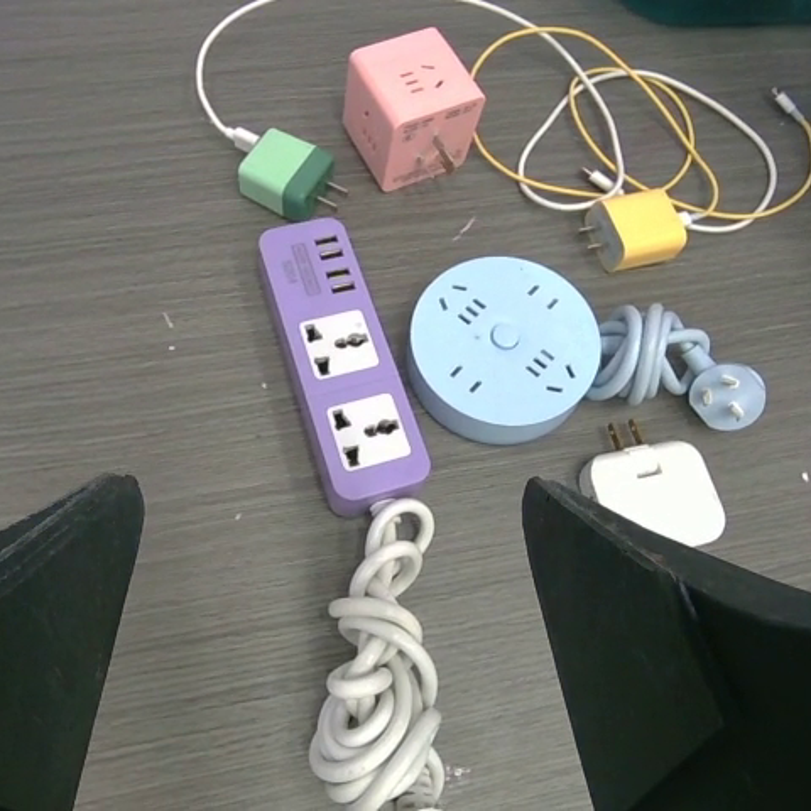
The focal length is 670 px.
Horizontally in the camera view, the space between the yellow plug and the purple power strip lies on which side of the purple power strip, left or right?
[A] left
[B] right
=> B
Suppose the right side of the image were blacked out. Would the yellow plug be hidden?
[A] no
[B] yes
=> B
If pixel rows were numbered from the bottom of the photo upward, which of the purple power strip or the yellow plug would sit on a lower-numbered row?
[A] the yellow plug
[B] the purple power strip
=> B
